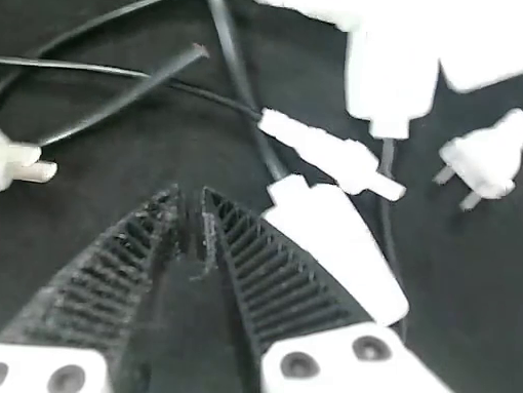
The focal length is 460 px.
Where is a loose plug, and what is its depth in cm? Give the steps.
Pixel: (486, 153)
Endpoints: (476, 130), (507, 193)
Size in the image = √((507 - 476)² + (193 - 130)²) = 70 px
Physical size ≈ 2.5 cm
Distance = focal length × physical size / size in the image = 460 × 2.5 / 70 = 16.4 cm
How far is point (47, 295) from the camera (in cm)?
8.9
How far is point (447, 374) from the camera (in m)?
0.176
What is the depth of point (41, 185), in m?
0.162
